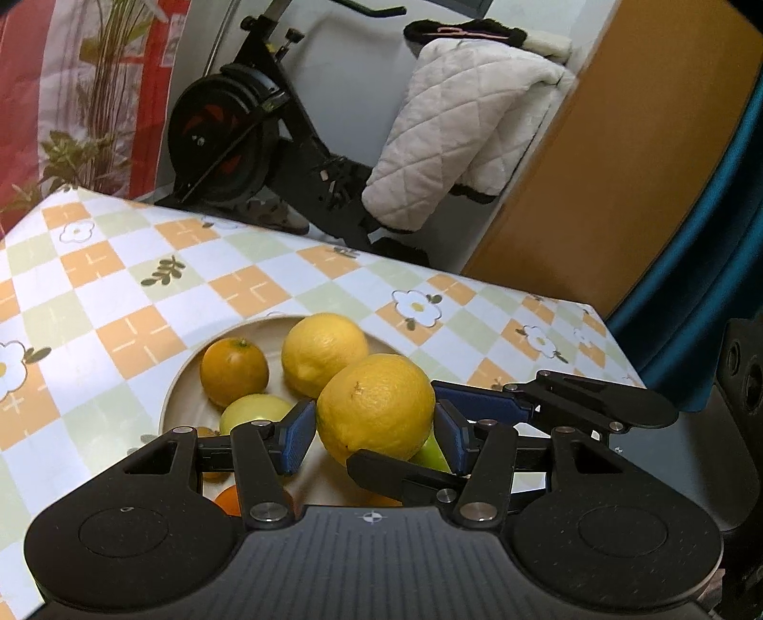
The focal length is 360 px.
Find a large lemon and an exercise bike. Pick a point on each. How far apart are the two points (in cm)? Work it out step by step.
Large lemon: at (322, 343), depth ~ 21.5 cm
Exercise bike: at (229, 149), depth ~ 96.0 cm
Offset across the image ~ 69.9 cm
Depth offset = 96.0 - 21.5 = 74.5 cm
Distance = sqrt(offset across the image**2 + depth offset**2) = sqrt(69.9**2 + 74.5**2) = 102.2 cm
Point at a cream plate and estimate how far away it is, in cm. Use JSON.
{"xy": [322, 480], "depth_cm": 20.4}
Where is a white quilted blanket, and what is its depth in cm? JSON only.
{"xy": [467, 121], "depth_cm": 61.0}
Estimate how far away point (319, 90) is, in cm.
107.2
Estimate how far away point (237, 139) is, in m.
0.932
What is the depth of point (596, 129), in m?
0.447
